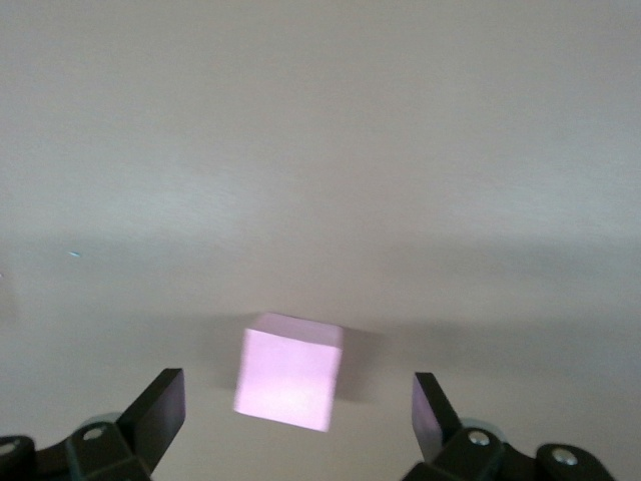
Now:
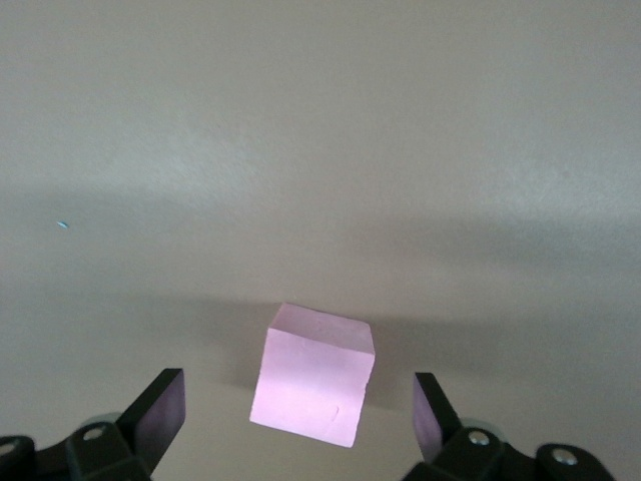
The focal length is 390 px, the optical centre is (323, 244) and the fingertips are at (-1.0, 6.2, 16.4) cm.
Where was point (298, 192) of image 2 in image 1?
[275, 217]
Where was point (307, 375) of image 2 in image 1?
[284, 368]
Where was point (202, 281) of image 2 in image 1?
[194, 295]
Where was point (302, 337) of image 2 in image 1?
[279, 336]
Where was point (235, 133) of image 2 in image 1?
[220, 170]
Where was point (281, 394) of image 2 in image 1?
[262, 386]
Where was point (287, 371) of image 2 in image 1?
[266, 365]
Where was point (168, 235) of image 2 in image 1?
[164, 258]
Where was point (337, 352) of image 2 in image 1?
[309, 347]
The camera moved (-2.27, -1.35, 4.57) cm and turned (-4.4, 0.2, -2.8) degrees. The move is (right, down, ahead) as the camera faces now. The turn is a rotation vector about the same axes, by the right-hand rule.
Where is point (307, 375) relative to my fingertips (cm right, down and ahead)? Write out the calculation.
Same point in image 1: (284, 368)
Lens distortion: small
With the camera's turn undone = (284, 368) rotated by (4.4, -0.2, 2.8) degrees = (278, 334)
Parallax in y = 334 - 375 = -41 px
Pixels from centre = 334 - 244 = 90 px
Depth = (focal length * move down - pixels from centre * move ahead) / parallax = (390 * (-1.35) - 90 * 4.57) / (-41) = (-526.5 - 411.3) / (-41) = -937.8 / (-41) = 22.9 cm
Right of the camera = (x - centre x) * depth / focal length = (307 - 323) * 22.9 / 390 = -0.9 cm
Down from the camera = (y - centre y) * depth / focal length = (375 - 244) * 22.9 / 390 = 7.7 cm
Offset = (right, down, depth) - fingertips = (-0.9, 7.7, 22.9) - (-1.0, 6.2, 16.4) = (0.1, 1.5, 6.5) cm
Between the fingers? no
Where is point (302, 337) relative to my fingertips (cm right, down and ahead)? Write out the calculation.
Same point in image 1: (279, 336)
Lens distortion: small
With the camera's turn undone = (279, 336) rotated by (4.4, -0.2, 2.8) degrees = (275, 303)
Parallax in y = 303 - 337 = -34 px
Pixels from centre = 303 - 244 = 59 px
Depth = (focal length * move down - pixels from centre * move ahead) / parallax = (390 * (-1.35) - 59 * 4.57) / (-34) = (-526.5 - 269.63) / (-34) = -796.13 / (-34) = 23.4 cm
Right of the camera = (x - centre x) * depth / focal length = (302 - 323) * 23.4 / 390 = -1.3 cm
Down from the camera = (y - centre y) * depth / focal length = (337 - 244) * 23.4 / 390 = 5.6 cm
Offset = (right, down, depth) - fingertips = (-1.3, 5.6, 23.4) - (-1.0, 6.2, 16.4) = (-0.3, -0.6, 7.0) cm
Between the fingers? no
